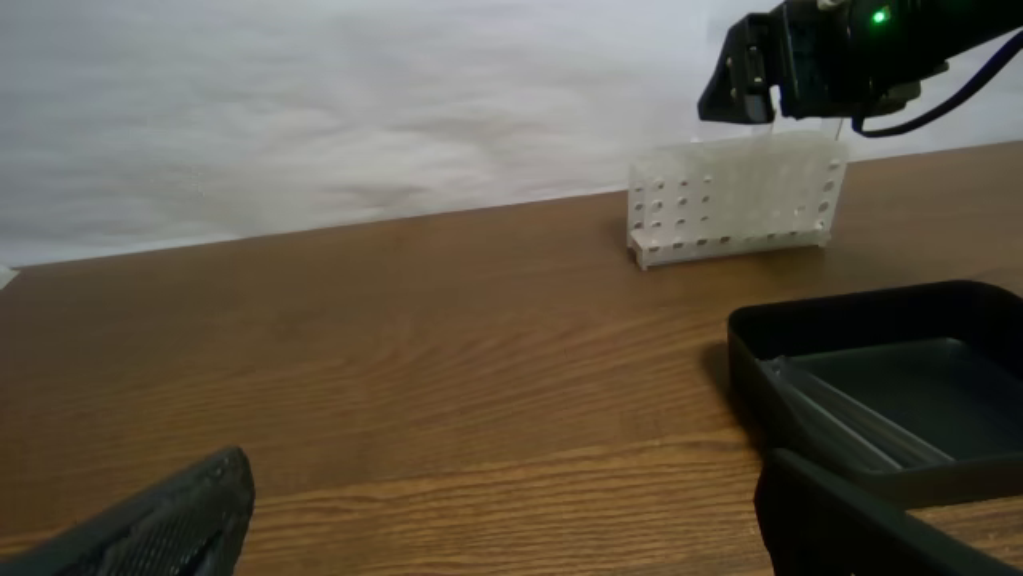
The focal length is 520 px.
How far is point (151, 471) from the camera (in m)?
0.323
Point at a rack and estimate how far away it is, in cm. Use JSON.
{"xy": [736, 202], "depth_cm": 45.4}
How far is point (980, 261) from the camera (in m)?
0.432
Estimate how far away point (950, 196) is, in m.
0.541
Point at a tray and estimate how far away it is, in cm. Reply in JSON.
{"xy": [800, 360], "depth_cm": 34.7}
